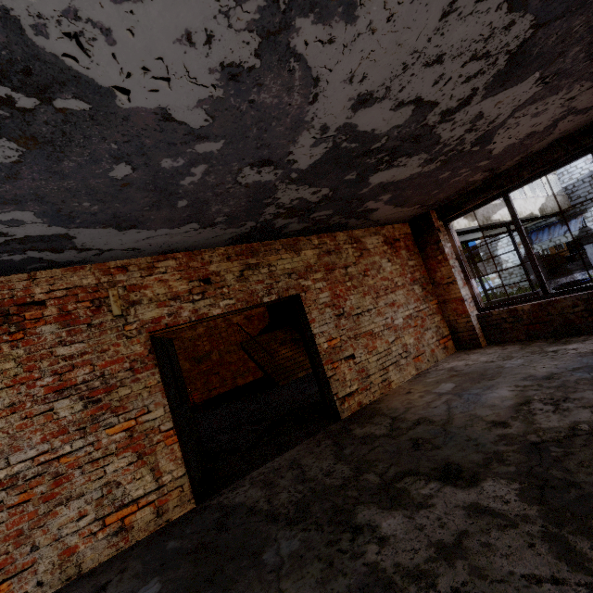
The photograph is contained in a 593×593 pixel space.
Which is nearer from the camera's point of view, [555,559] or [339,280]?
[555,559]

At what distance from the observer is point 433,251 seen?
6762mm

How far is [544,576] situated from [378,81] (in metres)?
3.23

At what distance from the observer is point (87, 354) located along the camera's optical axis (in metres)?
3.44

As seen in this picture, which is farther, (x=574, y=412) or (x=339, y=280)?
(x=339, y=280)

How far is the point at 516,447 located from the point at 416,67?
3.31 metres

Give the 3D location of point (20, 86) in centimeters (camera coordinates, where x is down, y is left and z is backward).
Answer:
(-103, 135, -145)

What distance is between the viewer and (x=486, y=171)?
5230 mm

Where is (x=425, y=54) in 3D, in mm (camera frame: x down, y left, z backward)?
(-1711, -913, -2094)

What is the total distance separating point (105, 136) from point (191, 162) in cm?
64

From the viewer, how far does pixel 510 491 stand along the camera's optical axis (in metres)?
2.23

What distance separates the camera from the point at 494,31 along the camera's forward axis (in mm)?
2098

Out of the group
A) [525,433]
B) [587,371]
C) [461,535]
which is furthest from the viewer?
[587,371]

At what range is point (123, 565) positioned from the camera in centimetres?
289

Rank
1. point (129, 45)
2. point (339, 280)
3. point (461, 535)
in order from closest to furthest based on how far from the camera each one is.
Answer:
1. point (129, 45)
2. point (461, 535)
3. point (339, 280)

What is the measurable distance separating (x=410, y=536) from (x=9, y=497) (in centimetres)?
366

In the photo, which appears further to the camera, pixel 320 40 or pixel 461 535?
pixel 461 535

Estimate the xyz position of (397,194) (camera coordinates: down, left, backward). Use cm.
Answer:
(-167, -166, -485)

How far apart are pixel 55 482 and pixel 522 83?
20.0 feet

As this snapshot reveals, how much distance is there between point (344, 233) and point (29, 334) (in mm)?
5048

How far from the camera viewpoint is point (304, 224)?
483 centimetres

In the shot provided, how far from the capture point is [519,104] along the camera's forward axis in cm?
323

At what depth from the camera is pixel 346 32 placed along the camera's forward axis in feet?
5.70
